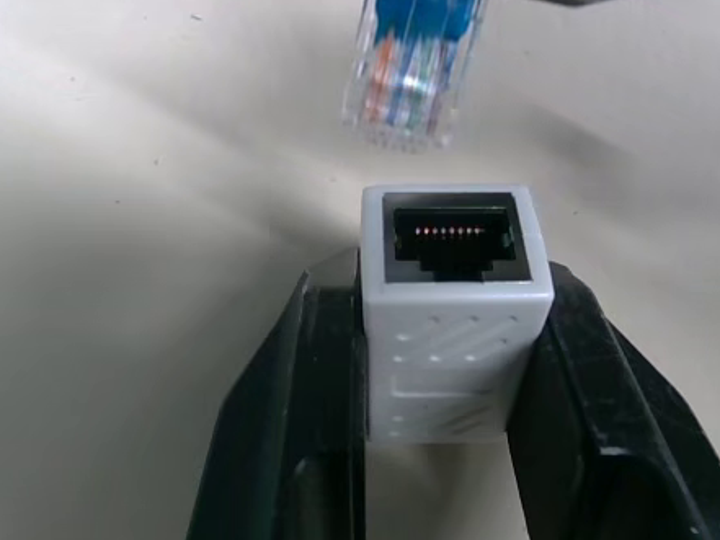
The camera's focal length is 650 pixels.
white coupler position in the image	(x=448, y=325)
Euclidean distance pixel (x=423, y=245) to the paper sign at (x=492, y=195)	no paper sign in view
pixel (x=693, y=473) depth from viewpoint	0.060 meters
